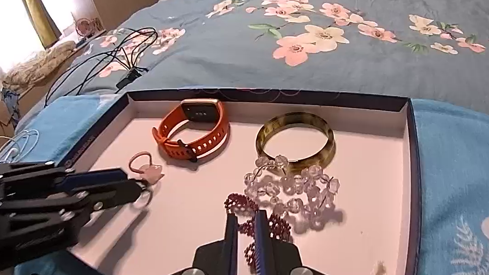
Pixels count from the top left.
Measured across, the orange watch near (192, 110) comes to 66 millimetres.
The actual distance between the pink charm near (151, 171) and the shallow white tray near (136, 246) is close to 68 millimetres.
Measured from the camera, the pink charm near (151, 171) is 231 millimetres away.
